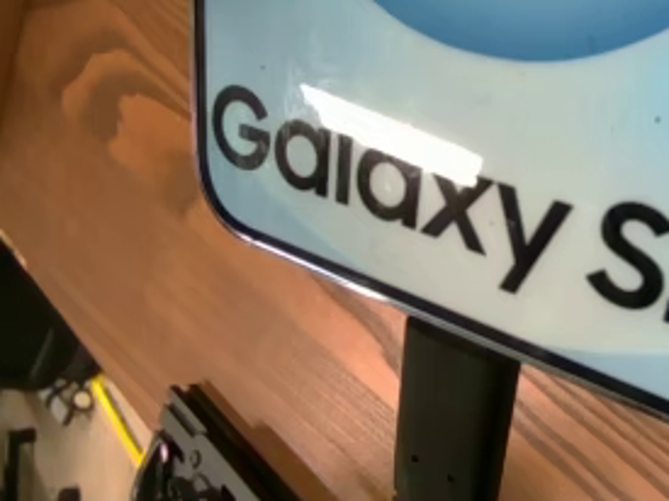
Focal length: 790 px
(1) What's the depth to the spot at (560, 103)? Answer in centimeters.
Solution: 5.9cm.
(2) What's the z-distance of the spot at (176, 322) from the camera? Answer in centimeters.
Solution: 53.6cm.
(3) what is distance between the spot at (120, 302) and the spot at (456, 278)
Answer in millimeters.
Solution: 547mm.
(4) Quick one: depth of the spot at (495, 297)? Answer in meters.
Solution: 0.068m.
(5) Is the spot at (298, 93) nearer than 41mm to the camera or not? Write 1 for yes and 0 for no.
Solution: 0
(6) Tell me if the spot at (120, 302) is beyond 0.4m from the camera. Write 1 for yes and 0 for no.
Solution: 1
